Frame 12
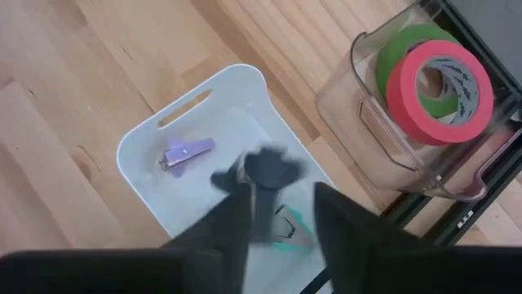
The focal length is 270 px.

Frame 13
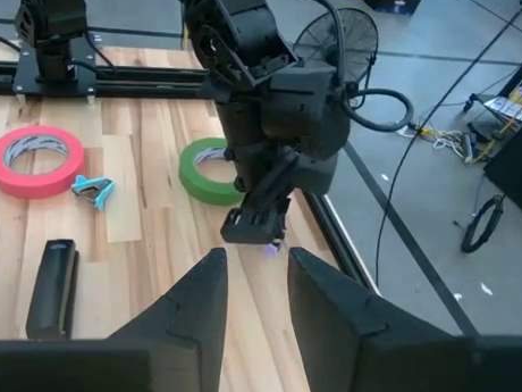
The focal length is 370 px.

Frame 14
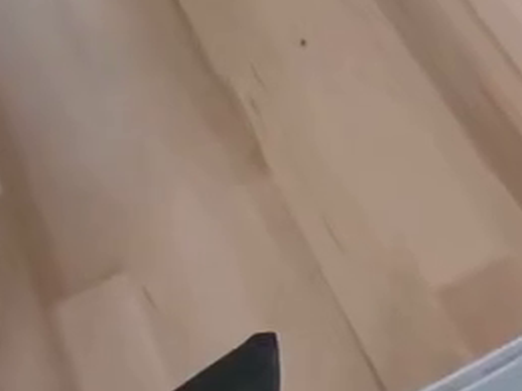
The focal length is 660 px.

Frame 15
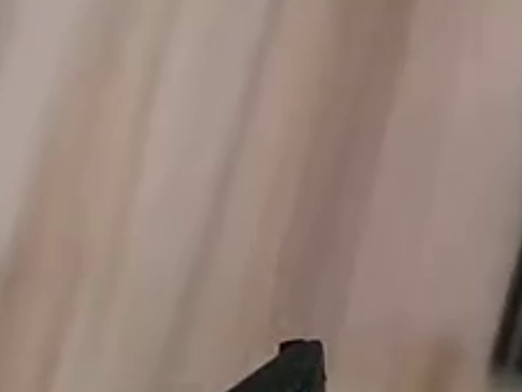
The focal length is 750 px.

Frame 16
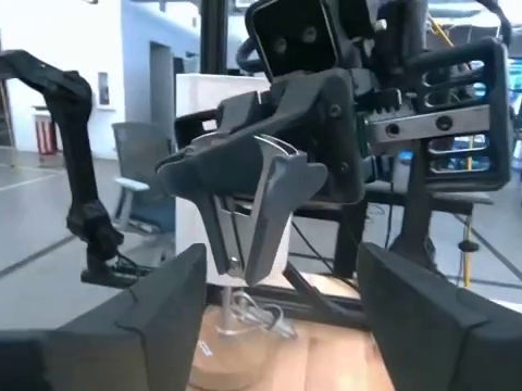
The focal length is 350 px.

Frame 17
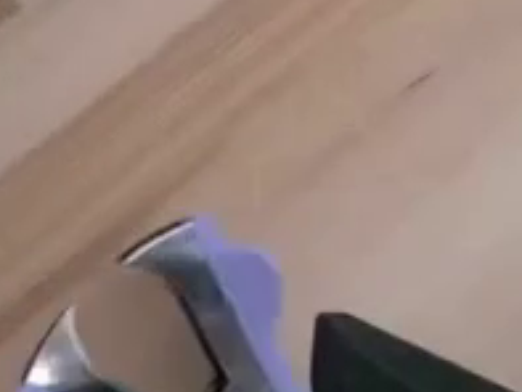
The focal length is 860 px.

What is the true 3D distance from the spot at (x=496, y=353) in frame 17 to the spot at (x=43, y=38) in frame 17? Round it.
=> Taking depth into account, the spot at (x=496, y=353) in frame 17 and the spot at (x=43, y=38) in frame 17 are 10 centimeters apart.
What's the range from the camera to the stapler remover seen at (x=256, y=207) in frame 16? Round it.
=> The estimated depth of the stapler remover seen at (x=256, y=207) in frame 16 from the camera is 12 centimeters.
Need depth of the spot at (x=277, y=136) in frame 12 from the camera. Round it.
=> Looking through the camera, the spot at (x=277, y=136) in frame 12 is about 28 centimeters away.
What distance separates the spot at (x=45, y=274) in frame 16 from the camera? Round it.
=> From where the picture was taken, the spot at (x=45, y=274) in frame 16 is about 236 centimeters away.
